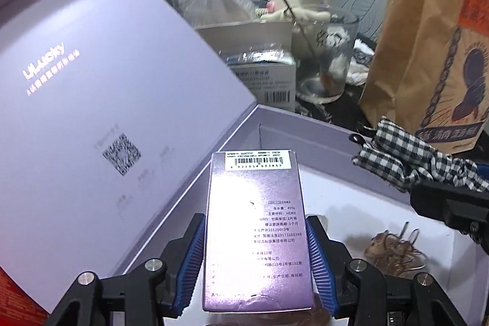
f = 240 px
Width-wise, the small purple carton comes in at 0.048 meters.
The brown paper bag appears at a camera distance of 0.115 meters.
